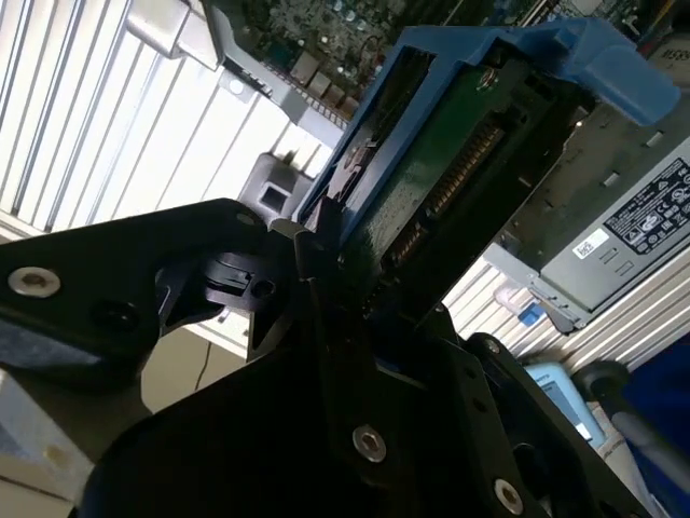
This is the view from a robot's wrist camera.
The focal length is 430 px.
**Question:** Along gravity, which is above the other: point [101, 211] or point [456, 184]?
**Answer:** point [456, 184]

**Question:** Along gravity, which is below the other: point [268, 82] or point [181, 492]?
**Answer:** point [268, 82]

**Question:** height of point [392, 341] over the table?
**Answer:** 36.7 centimetres

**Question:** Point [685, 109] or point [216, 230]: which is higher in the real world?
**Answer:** point [216, 230]

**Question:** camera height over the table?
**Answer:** 45.5 centimetres

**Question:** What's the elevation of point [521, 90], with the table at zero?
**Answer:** 35.8 centimetres

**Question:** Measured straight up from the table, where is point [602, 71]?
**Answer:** 36.7 centimetres

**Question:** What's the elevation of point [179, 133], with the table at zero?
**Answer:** 0.0 centimetres

